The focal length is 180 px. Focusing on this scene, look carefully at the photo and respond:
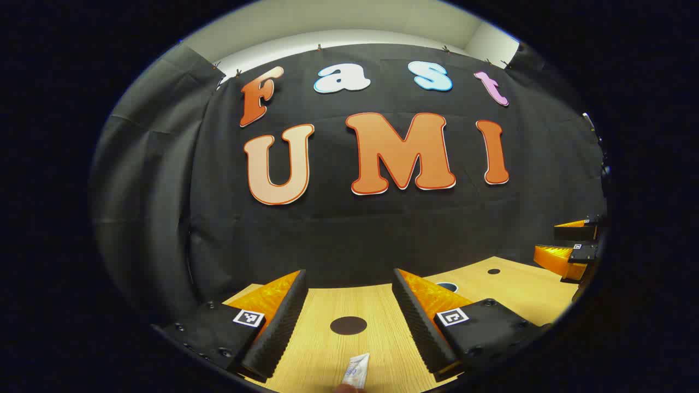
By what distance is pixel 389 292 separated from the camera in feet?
1.57

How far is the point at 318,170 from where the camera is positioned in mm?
560

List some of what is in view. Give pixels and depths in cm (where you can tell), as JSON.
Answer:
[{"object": "desktop", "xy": [377, 305]}, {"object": "coaster", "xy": [347, 325], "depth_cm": 32.4}, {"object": "toothpaste", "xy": [356, 371]}]

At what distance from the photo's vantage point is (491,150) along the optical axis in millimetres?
490

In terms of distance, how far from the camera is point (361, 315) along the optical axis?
36.7 centimetres

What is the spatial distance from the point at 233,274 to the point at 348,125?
0.81 meters

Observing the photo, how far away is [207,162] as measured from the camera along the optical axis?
1.787 ft

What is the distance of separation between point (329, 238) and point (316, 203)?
137 millimetres

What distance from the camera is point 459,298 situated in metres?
0.07

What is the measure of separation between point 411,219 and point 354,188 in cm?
22.7

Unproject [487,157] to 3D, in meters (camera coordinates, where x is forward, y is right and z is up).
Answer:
(0.514, 0.553, 0.195)

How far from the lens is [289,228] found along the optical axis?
1.836ft

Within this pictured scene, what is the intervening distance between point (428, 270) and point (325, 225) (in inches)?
16.82

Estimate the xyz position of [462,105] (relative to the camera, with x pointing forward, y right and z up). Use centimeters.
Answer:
(53.2, 49.3, 47.3)

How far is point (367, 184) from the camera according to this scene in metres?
0.56
